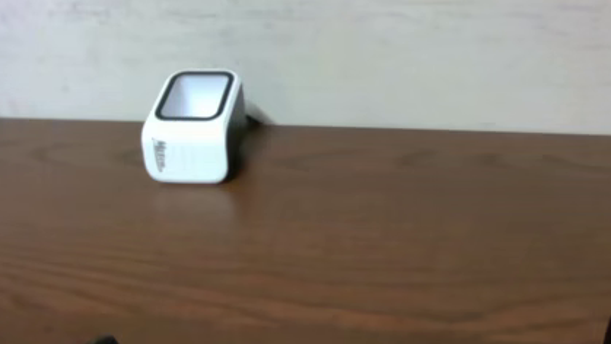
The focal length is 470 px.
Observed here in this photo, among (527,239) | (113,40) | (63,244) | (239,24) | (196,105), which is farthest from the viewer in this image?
(113,40)

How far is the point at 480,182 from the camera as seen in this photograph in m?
0.47

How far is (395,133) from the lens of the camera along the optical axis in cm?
59.6

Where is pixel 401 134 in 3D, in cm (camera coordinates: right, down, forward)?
(12.2, -4.6, 59.0)

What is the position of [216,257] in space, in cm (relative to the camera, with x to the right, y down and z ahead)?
(-7.2, 7.1, 39.5)

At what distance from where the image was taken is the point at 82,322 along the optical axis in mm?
340

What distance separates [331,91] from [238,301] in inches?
12.92

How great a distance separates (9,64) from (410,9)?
0.53 m

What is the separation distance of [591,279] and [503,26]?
0.31m

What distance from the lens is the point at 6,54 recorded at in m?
0.67

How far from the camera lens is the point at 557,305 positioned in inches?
12.51

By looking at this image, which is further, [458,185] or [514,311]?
[458,185]

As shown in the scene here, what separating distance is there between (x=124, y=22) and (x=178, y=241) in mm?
330

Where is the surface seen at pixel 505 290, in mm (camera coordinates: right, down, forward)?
(149, 89, 336)

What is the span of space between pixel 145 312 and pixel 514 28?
0.47m

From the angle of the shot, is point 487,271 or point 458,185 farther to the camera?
point 458,185

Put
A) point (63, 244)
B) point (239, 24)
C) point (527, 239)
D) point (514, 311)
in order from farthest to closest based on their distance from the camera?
point (239, 24) → point (63, 244) → point (527, 239) → point (514, 311)

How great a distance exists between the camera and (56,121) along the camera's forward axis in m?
0.69

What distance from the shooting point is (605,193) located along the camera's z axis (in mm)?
442

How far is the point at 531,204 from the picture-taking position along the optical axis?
1.418 feet

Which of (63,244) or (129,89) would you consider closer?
(63,244)

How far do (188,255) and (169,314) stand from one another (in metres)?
0.07

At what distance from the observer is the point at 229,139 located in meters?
0.50
